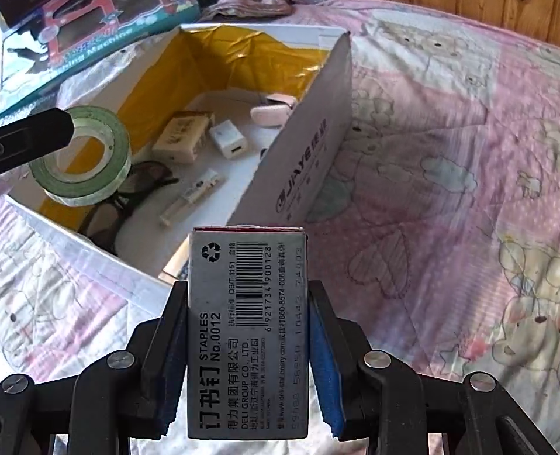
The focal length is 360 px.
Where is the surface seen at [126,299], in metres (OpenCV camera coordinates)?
(-0.146, 0.071, 0.322)

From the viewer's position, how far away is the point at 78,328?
307 mm

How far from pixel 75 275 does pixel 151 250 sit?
9.5 centimetres

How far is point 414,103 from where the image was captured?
1.376 ft

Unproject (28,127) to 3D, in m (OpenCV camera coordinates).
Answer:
(-0.100, -0.039, 0.115)

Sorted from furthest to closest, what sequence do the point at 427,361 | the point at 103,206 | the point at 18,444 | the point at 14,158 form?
the point at 103,206 > the point at 427,361 > the point at 14,158 > the point at 18,444

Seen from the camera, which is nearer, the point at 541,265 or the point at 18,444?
the point at 18,444

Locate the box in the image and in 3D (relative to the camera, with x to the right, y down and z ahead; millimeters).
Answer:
(307,138), at (23, -72, 288)

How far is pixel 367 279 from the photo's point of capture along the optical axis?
0.998 feet

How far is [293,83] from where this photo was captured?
41.6 cm

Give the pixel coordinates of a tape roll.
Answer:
(81, 154)

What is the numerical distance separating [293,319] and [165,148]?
35.1 cm

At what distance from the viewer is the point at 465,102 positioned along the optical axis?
16.28 inches

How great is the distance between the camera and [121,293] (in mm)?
306

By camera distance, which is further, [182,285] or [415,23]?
[415,23]

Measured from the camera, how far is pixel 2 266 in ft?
1.191

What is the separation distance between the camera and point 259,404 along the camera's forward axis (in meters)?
0.096

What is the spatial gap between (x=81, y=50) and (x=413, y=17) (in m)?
0.637

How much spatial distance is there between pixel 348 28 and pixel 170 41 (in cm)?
32.9
